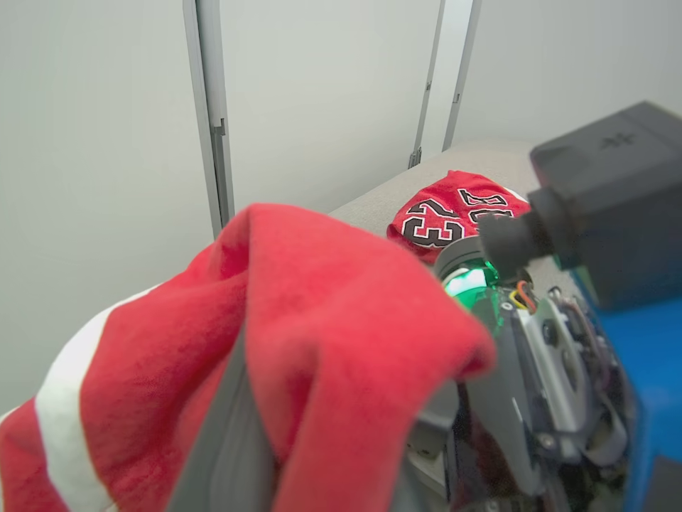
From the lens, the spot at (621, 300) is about 7.4 centimeters away.
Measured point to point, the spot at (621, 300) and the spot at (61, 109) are 60.2 centimeters apart.
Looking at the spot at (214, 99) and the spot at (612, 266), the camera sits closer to the spot at (612, 266).
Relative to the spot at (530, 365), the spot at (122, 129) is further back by 38.3 centimeters.
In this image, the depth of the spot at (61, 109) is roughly 42.4 centimeters.
